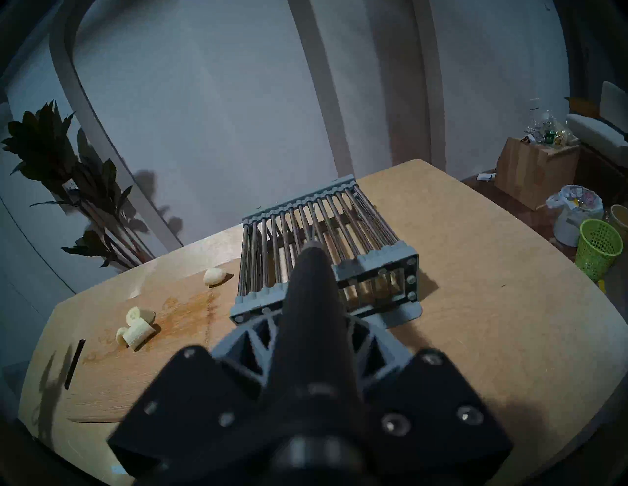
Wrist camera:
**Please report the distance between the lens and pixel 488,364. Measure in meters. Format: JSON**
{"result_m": 0.217}

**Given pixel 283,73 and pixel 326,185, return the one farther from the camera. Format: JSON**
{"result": "pixel 283,73"}

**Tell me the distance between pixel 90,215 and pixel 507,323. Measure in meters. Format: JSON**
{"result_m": 1.871}

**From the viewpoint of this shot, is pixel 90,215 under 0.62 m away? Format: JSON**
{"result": false}

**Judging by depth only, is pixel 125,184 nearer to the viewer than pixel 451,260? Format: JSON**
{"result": false}

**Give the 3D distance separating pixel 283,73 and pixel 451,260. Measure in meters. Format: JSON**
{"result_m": 1.300}

